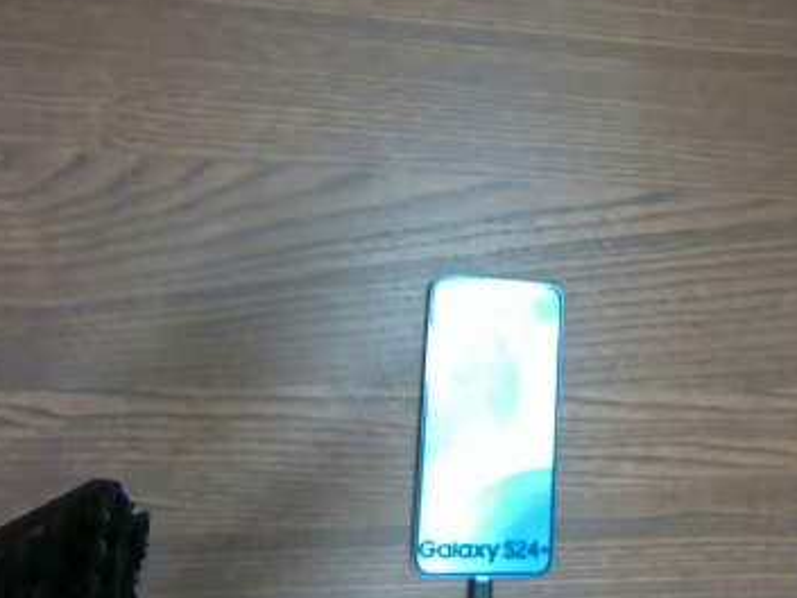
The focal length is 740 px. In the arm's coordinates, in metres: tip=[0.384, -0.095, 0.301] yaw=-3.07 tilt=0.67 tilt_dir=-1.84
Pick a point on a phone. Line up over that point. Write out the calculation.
Phone: pixel (496, 318)
Going straight down, the gripper lands at: (345, 420)
Offset right in the picture ≈ 0.080 m
Offset up in the picture ≈ 0.056 m
Picture right, in the arm's axes = (cos(yaw), sin(yaw)) = (cos(-3.07), sin(-3.07)) = (-0.997, -0.072)
Picture up, in the arm's axes = (-sin(yaw), cos(yaw)) = (0.072, -0.997)
Move = offset right × picture right + offset up × picture up = 0.080 × (-0.997, -0.072) + 0.056 × (0.072, -0.997) = (-0.076, -0.062) m
Target = tip + move = (0.384, -0.095) + (-0.076, -0.062) = (0.308, -0.157) m
Length of the move = √((-0.076)² + (-0.062)²) = 0.098 m
Lined up to begin with (within 0.02 m)? 0.098 ≥ 0.02, so no
